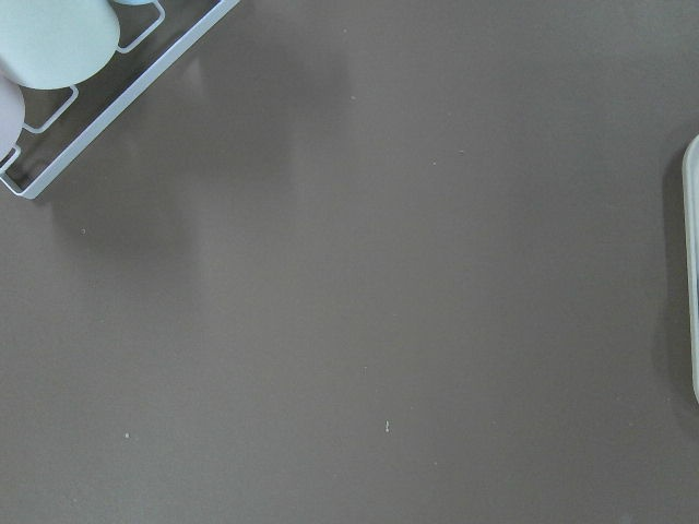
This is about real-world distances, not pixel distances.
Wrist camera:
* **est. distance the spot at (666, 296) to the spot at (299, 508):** 30.4 cm.
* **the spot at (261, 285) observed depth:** 37.2 cm.
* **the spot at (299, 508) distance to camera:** 36.1 cm.
